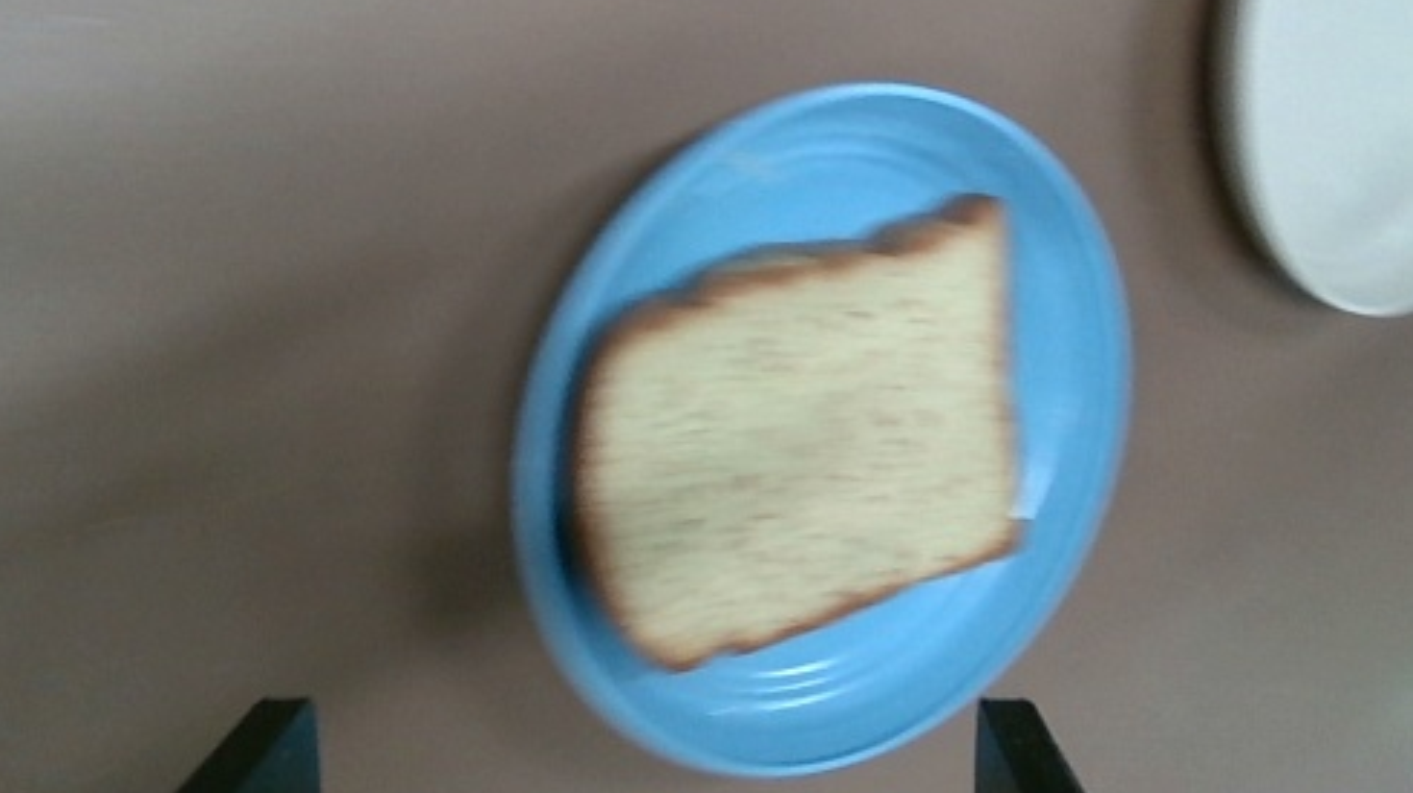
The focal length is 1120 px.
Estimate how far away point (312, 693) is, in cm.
28.1
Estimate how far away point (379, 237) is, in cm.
26.9
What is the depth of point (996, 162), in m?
0.34
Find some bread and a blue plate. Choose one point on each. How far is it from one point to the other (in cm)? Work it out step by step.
Bread: at (791, 454), depth ≈ 31.0 cm
Blue plate: at (837, 160), depth ≈ 31.2 cm
Offset in the image plane ≈ 8.3 cm
Depth offset = 31.2 − 31.0 = 0.2 cm
Straight-line distance = √(offset in the image plane² + depth offset²) = √(8.3² + 0.2²) = 8.3 cm
